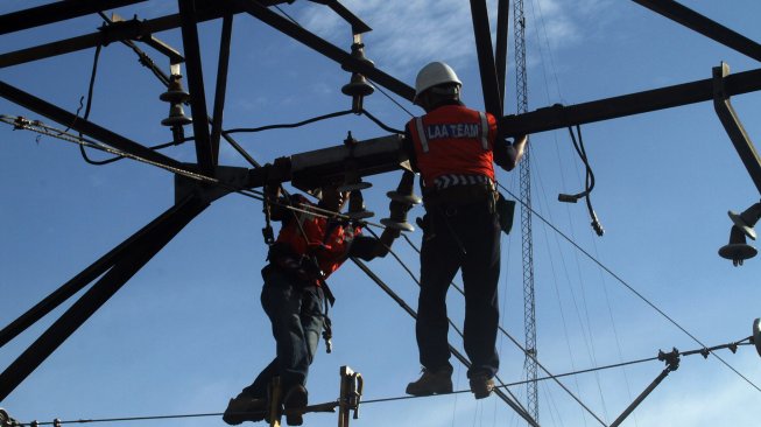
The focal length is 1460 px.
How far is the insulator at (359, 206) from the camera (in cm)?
1058.6
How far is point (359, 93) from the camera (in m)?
10.859
